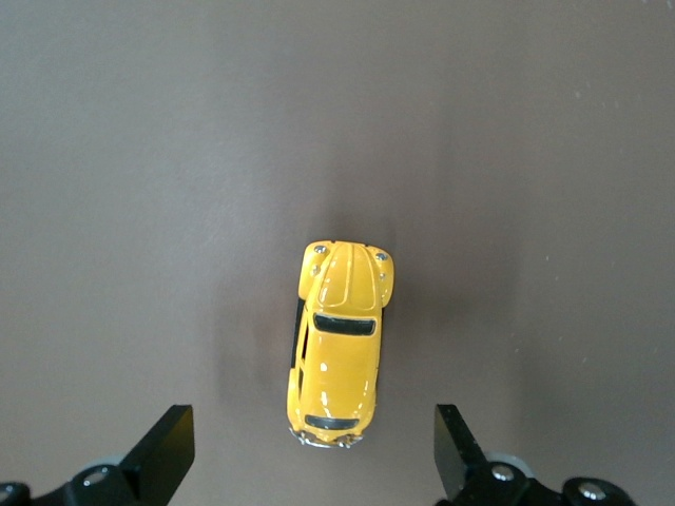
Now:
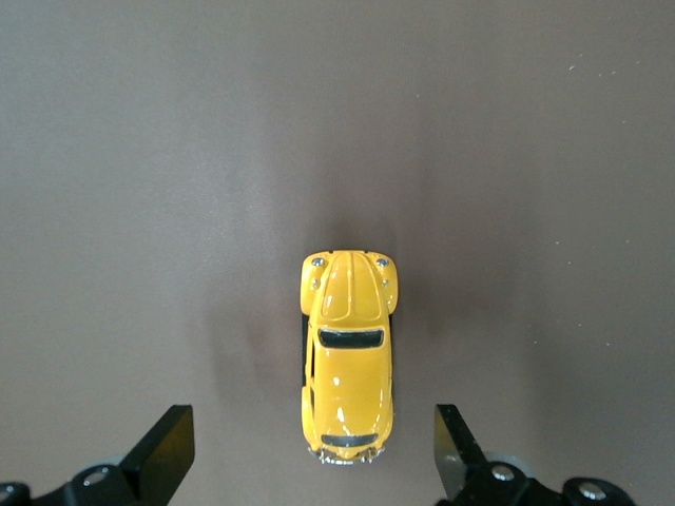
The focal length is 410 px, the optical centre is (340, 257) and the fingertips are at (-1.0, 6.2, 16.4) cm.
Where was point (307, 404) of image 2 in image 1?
[294, 385]
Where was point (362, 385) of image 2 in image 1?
[349, 371]
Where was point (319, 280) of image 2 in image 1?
[319, 267]
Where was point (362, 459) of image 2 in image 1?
[340, 444]
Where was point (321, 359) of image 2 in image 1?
[313, 342]
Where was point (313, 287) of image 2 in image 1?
[313, 273]
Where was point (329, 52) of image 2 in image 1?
[355, 50]
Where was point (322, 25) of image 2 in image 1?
[351, 24]
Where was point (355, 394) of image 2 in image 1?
[341, 380]
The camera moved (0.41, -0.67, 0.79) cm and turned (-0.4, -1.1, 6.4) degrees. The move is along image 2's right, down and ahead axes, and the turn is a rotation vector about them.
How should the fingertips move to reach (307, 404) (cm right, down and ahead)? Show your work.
Match in image 1: (294, 385)
Lens distortion: small
With the camera's turn undone = (294, 385) rotated by (0.4, 1.1, -6.4) degrees = (316, 386)
Parallax in y = 386 - 404 = -18 px
Pixels from centre = 386 - 257 = 129 px
Depth = (focal length * move down - pixels from centre * move ahead) / parallax = (410 * (-0.67) - 129 * 0.79) / (-18) = (-274.7 - 101.91) / (-18) = -376.61 / (-18) = 20.9 cm
Right of the camera = (x - centre x) * depth / focal length = (307 - 340) * 20.9 / 410 = -1.7 cm
Down from the camera = (y - centre y) * depth / focal length = (404 - 257) * 20.9 / 410 = 7.5 cm
Offset = (right, down, depth) - fingertips = (-1.7, 7.5, 20.9) - (-1.0, 6.2, 16.4) = (-0.7, 1.3, 4.5) cm
If I closed now, would that point be between the fingertips? no
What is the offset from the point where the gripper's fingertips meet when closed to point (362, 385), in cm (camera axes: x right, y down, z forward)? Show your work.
Match in image 1: (349, 371)
Lens distortion: small
With the camera's turn undone = (349, 371) rotated by (0.4, 1.1, -6.4) degrees = (369, 366)
Parallax in y = 366 - 385 = -19 px
Pixels from centre = 366 - 257 = 109 px
Depth = (focal length * move down - pixels from centre * move ahead) / parallax = (410 * (-0.67) - 109 * 0.79) / (-19) = (-274.7 - 86.11) / (-19) = -360.81 / (-19) = 19.0 cm
Right of the camera = (x - centre x) * depth / focal length = (362 - 340) * 19.0 / 410 = 1.0 cm
Down from the camera = (y - centre y) * depth / focal length = (385 - 257) * 19.0 / 410 = 5.9 cm
Offset = (right, down, depth) - fingertips = (1.0, 5.9, 19.0) - (-1.0, 6.2, 16.4) = (2.0, -0.3, 2.6) cm
If I closed now, would that point be between the fingertips? no
